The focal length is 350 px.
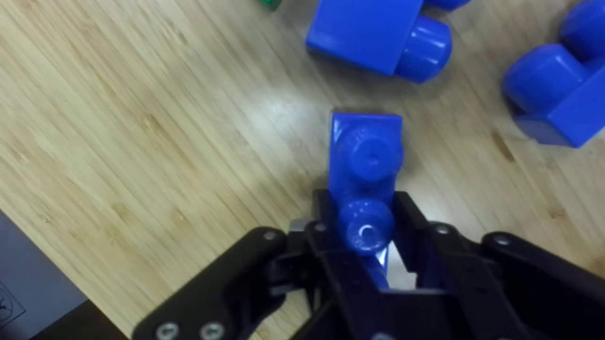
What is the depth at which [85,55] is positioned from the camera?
0.553ft

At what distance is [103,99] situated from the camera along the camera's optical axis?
0.17 meters

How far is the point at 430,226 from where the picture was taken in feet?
0.43

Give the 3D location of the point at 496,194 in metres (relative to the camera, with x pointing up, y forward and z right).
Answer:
(-0.012, 0.179, 0.100)

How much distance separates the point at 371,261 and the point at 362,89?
0.08 meters

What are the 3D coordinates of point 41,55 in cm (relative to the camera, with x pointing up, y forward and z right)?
(5.7, 16.9, -12.7)

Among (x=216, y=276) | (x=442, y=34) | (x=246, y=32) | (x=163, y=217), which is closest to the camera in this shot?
(x=216, y=276)

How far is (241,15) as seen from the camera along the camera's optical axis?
162 millimetres

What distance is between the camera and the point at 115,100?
0.567 ft

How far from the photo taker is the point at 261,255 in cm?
10.8

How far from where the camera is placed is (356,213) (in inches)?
5.66

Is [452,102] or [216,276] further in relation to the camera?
[452,102]

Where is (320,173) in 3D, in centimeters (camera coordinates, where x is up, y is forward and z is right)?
(-0.1, 17.9, 0.9)

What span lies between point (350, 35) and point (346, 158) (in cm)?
4.8

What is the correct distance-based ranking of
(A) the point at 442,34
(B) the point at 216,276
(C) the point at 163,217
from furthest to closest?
1. (C) the point at 163,217
2. (A) the point at 442,34
3. (B) the point at 216,276

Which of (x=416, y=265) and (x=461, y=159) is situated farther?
(x=461, y=159)

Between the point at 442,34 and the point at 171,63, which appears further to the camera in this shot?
the point at 171,63

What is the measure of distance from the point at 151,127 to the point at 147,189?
0.03 m

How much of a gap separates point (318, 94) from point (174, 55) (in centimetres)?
7.2

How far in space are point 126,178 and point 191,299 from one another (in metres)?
0.12

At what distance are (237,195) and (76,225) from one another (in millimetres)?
91

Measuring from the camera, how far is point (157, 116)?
0.17 metres

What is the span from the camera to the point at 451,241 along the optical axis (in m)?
0.12
